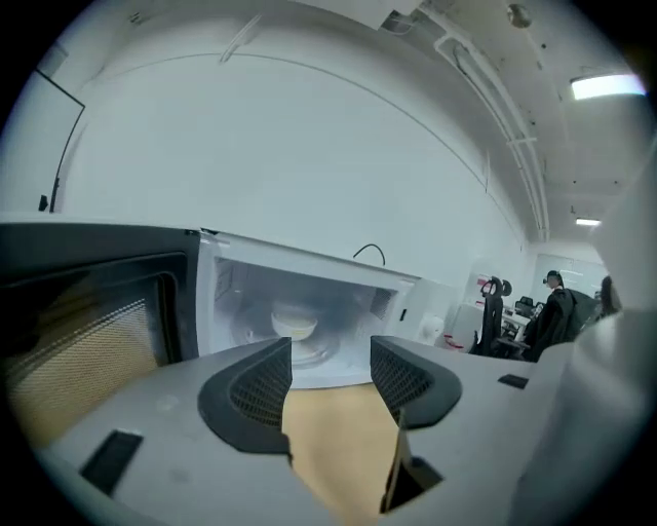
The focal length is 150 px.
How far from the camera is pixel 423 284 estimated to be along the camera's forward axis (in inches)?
9.31

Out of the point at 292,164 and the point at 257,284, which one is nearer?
the point at 257,284

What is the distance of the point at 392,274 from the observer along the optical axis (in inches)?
8.70

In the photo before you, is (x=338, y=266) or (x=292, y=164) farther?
(x=292, y=164)

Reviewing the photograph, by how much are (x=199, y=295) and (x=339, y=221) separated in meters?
0.680

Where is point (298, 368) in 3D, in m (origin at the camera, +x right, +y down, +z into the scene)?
(-0.053, 0.171, 0.218)

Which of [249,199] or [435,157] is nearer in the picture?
[249,199]

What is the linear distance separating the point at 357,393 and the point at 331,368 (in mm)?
75

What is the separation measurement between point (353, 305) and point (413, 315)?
0.530ft

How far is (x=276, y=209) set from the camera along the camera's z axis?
2.130 ft

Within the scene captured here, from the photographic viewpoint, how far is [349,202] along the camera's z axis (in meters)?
0.750

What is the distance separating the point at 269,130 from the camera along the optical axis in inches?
22.41

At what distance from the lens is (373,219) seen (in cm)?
80.6

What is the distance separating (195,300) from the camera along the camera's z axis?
0.136 m

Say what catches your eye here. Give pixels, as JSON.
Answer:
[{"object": "open door", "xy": [92, 308]}, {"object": "pale bowl", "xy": [295, 325]}]

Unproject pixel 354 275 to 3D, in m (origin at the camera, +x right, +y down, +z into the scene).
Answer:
(0.032, 0.019, 0.205)

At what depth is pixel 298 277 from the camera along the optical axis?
45.1cm

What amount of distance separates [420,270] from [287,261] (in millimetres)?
1027
